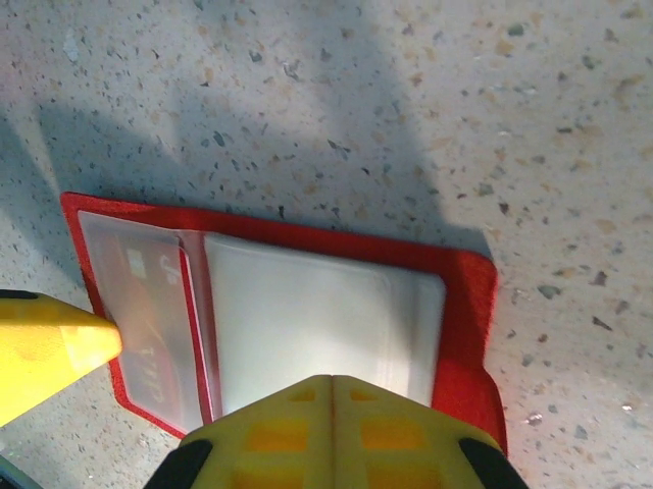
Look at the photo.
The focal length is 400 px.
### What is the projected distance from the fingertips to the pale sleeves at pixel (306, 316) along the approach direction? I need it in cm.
Estimated 2.4 centimeters.

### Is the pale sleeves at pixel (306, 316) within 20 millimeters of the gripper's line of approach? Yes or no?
Yes

